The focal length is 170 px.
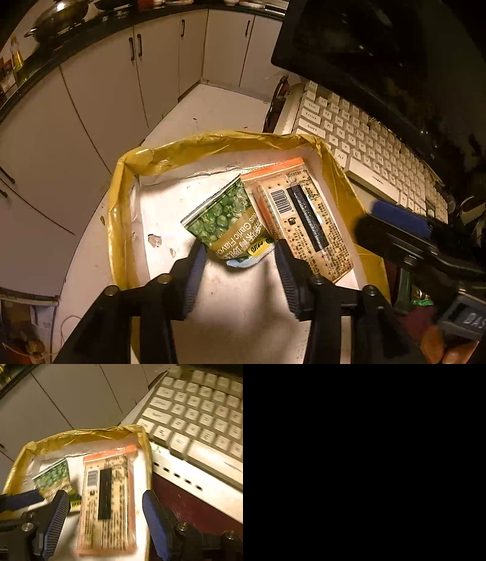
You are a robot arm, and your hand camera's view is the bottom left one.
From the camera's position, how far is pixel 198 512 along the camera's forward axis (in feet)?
0.520

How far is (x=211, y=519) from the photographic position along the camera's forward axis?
150 mm

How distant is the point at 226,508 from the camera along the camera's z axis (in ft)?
0.484

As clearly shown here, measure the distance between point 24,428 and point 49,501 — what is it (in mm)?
736

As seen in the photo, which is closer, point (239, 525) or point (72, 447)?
point (239, 525)

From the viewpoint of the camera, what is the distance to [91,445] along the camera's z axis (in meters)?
0.213

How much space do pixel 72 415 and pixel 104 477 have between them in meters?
0.862

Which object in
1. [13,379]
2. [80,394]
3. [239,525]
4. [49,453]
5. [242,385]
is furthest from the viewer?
[80,394]

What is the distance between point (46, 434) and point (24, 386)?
1.023 ft

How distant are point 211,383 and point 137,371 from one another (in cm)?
118.2

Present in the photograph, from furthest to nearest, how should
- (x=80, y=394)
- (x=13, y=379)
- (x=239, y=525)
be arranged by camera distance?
1. (x=80, y=394)
2. (x=13, y=379)
3. (x=239, y=525)

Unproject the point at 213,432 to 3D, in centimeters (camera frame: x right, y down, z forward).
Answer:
(10.2, -3.1, 16.3)

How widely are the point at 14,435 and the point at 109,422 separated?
69.7 centimetres

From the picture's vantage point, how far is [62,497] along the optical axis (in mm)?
105

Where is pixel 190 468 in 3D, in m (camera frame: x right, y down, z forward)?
(0.078, 0.008, 0.178)

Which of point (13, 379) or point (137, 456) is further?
point (13, 379)

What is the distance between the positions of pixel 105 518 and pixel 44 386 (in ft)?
2.678

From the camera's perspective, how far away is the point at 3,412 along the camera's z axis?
62.8cm

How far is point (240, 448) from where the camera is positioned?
145 millimetres

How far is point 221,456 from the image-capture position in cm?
15.2

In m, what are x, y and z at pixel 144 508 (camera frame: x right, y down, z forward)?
(0.016, 0.033, 0.116)

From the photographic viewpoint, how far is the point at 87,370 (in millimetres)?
872

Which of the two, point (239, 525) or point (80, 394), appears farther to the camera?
point (80, 394)
